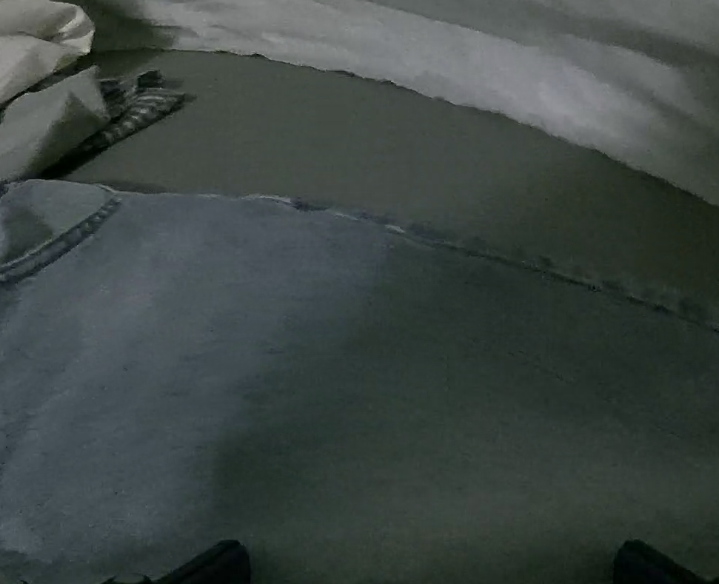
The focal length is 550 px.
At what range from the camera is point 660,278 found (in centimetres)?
22.3

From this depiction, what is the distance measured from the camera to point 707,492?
14.1 centimetres

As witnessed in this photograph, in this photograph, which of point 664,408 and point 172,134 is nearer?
point 664,408

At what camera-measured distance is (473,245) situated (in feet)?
0.760

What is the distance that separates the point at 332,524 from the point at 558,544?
66mm

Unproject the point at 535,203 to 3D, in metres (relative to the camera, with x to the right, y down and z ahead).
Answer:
(0.087, -0.047, 0.266)

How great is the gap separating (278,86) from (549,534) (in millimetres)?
360

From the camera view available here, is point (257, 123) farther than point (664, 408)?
Yes

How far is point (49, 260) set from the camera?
0.203 metres

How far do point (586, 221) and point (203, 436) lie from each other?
0.201 m

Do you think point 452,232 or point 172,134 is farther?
point 172,134

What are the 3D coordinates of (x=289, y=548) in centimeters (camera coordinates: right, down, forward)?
(-2.2, 7.1, 14.2)

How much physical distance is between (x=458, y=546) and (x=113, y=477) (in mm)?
108

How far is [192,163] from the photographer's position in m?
0.316

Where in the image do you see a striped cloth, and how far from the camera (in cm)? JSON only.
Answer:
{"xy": [135, 106], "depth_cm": 37.0}

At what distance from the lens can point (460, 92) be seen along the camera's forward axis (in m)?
0.352

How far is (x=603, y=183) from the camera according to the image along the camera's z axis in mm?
281

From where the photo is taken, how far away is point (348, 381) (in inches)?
7.23
